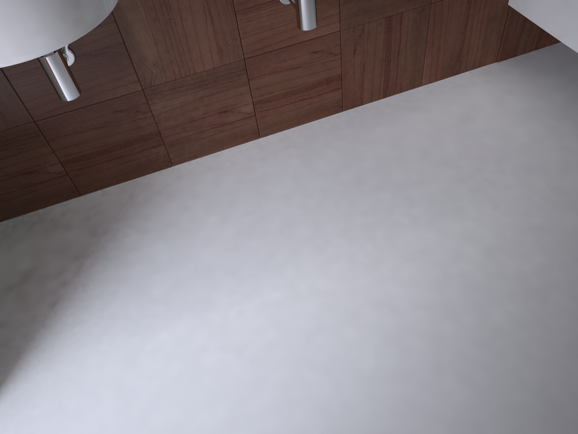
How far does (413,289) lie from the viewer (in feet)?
4.31

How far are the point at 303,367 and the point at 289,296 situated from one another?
201 mm

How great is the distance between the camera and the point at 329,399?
1.16 metres

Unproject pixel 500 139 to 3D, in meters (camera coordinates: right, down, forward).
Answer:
(0.69, -0.25, 1.63)

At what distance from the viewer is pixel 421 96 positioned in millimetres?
1815

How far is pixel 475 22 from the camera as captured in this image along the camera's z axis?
1.72 meters

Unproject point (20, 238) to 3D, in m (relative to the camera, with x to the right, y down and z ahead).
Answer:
(-0.85, 0.07, 1.58)

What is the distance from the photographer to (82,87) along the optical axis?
1402 millimetres

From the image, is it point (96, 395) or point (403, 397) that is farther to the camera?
point (96, 395)

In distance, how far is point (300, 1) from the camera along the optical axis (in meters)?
1.26

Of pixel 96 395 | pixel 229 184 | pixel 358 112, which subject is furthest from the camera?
pixel 358 112

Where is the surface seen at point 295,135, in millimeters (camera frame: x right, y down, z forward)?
(23, -285, 1752)

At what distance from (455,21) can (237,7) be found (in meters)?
0.77

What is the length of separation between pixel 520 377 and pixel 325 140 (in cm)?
94

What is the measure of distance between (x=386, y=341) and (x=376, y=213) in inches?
16.0

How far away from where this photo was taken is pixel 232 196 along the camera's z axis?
62.9 inches

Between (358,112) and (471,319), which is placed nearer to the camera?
(471,319)

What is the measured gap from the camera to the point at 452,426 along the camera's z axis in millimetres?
1090

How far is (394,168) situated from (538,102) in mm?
592

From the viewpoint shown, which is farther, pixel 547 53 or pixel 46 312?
pixel 547 53

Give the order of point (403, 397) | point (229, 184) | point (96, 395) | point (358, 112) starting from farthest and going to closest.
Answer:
1. point (358, 112)
2. point (229, 184)
3. point (96, 395)
4. point (403, 397)

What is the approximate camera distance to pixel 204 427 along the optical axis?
1145 millimetres

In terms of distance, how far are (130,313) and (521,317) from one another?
1.01 meters
